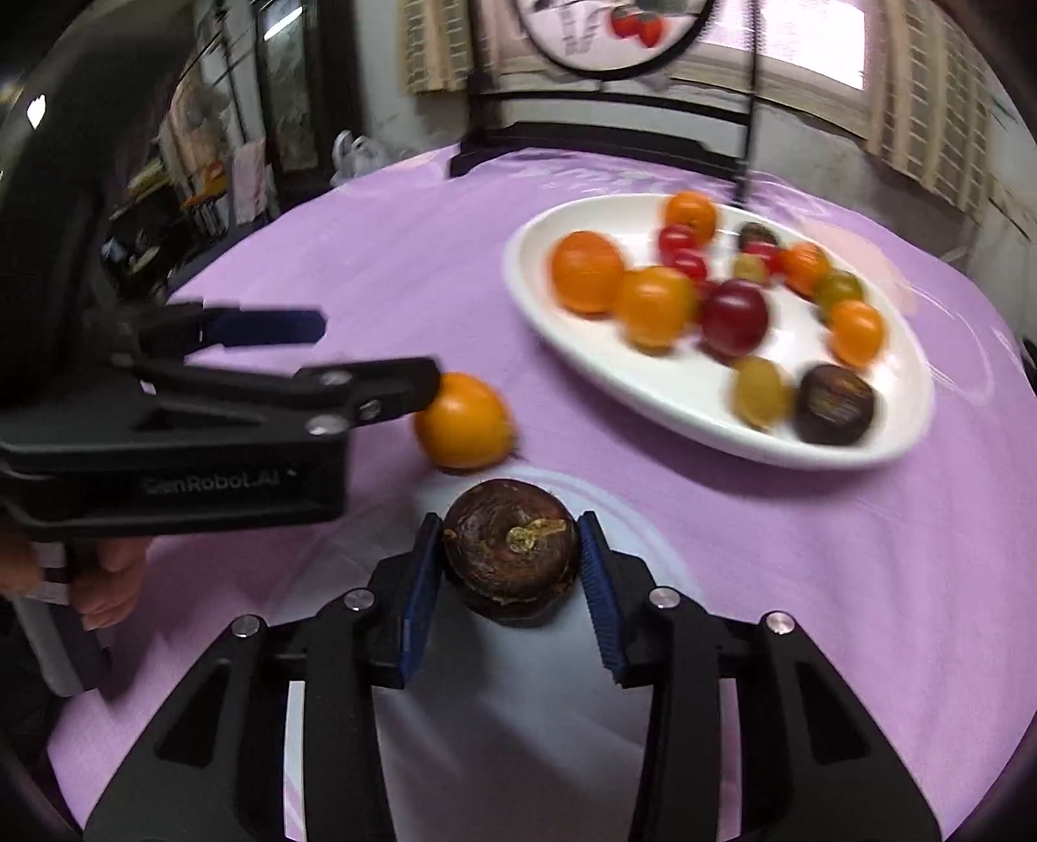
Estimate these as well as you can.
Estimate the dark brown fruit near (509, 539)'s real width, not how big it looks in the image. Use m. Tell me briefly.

0.036m wide.

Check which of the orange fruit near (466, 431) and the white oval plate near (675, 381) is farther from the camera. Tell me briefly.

It's the white oval plate.

